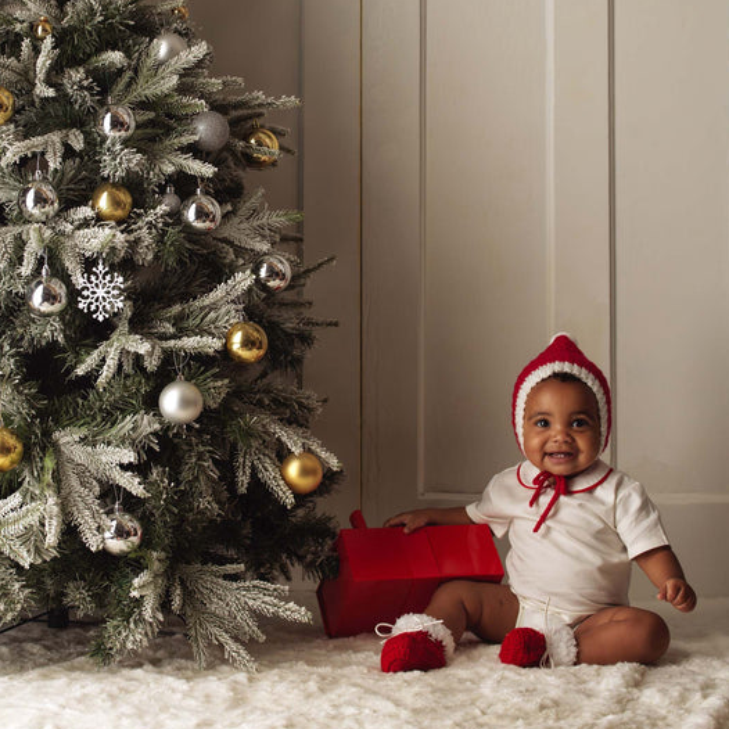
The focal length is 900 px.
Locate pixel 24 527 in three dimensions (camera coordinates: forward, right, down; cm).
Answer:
(122, -46, 22)

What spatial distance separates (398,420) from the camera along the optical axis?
1.90 m

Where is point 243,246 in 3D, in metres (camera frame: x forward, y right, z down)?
(1.39, -0.19, -0.18)

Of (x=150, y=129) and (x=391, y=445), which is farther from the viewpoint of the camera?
(x=391, y=445)

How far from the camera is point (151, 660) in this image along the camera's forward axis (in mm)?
1340

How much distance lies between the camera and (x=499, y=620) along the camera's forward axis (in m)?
1.49

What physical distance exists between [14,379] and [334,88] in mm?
962

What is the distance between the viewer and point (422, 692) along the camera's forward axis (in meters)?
1.19

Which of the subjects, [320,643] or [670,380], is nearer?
[320,643]

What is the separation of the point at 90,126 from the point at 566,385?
0.85 meters

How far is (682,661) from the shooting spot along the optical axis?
138cm

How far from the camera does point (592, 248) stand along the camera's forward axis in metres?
1.87

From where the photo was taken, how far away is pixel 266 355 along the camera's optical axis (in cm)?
150

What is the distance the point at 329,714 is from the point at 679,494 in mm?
1077

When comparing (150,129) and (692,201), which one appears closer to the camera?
(150,129)

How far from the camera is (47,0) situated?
4.52ft

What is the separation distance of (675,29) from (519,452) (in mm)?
950

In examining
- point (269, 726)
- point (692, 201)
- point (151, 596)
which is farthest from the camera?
point (692, 201)

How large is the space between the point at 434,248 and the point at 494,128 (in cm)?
28

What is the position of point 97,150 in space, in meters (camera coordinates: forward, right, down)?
(1.33, -0.40, -0.32)

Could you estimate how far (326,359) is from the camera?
1.92 m

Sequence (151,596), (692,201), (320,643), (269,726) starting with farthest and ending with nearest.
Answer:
(692,201) > (320,643) > (151,596) > (269,726)

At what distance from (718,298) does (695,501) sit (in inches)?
17.0
